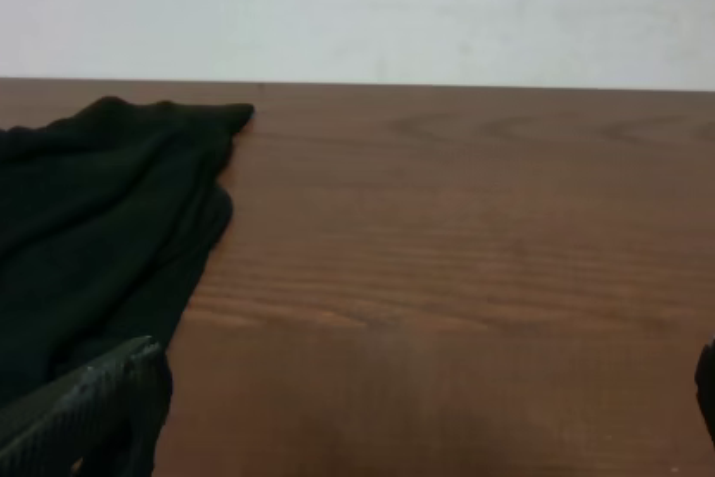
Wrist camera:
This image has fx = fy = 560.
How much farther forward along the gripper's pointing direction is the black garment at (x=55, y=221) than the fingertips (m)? roughly 0.230 m
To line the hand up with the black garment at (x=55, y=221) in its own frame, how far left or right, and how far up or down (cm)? left 24.2 cm, then down 11.3 cm
